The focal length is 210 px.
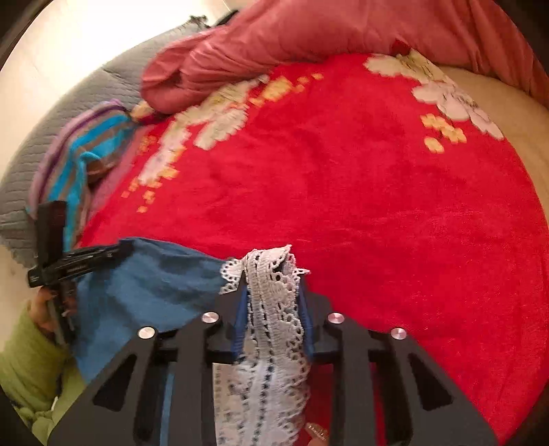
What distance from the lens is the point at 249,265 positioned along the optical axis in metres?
0.108

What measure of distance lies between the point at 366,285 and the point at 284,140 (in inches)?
7.32

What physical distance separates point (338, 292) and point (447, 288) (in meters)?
0.063

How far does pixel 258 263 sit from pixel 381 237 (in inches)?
2.88

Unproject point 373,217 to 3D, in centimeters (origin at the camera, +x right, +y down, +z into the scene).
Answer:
(6.4, -0.6, 12.4)

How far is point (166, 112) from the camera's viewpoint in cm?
66.4

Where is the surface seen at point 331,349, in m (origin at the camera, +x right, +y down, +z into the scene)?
(0.021, 0.044, 0.064)

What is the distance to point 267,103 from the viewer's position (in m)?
0.308

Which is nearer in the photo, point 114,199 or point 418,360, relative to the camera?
point 418,360

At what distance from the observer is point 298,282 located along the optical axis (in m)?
0.104

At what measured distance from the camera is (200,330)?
0.068 meters

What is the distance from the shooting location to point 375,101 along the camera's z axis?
0.189 m

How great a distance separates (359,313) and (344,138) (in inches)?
6.08

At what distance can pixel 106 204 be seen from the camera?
47.1 cm

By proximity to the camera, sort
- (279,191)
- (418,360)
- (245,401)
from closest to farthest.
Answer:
(418,360), (245,401), (279,191)

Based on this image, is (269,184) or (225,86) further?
(225,86)

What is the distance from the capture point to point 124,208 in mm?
378
